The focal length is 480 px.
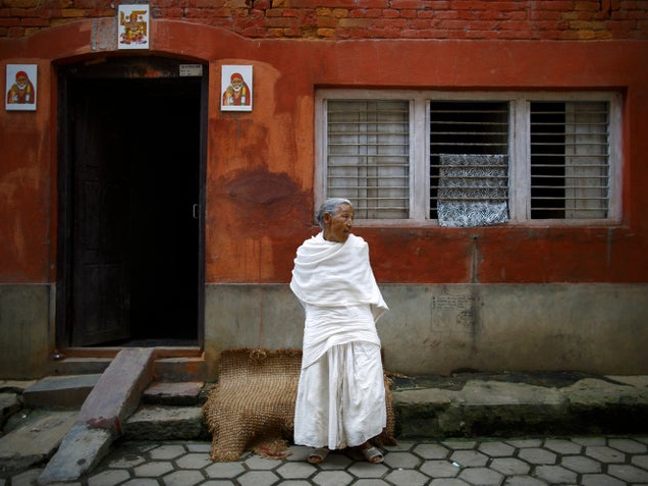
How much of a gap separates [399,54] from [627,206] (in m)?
2.64

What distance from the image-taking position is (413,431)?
12.5ft

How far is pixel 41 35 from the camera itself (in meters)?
4.53

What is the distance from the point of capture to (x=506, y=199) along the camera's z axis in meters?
4.74

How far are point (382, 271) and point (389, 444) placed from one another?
5.04 ft

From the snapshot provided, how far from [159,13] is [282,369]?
3518 millimetres

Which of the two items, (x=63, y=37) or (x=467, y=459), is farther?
(x=63, y=37)

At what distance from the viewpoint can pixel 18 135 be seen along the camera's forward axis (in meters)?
4.53

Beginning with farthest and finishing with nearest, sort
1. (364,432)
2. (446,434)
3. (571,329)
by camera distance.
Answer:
(571,329) → (446,434) → (364,432)

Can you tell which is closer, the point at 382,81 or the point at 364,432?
the point at 364,432

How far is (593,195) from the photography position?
480cm

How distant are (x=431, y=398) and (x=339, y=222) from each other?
1.69m

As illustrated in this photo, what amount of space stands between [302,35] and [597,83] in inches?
113

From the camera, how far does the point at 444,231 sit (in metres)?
4.56

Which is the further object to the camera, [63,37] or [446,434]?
[63,37]

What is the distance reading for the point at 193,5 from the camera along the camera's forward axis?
456cm

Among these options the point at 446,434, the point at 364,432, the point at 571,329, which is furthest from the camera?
the point at 571,329

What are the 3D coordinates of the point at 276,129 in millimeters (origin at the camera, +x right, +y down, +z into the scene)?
(-443, -1063, 4527)

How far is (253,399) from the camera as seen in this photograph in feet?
12.8

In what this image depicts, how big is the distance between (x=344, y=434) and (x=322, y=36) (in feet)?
11.6

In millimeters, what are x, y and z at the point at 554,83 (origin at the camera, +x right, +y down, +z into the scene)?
(2212, -1533, 4550)

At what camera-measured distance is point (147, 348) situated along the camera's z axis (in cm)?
449

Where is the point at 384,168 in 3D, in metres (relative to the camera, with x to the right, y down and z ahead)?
(0.61, -0.75, 4.83)
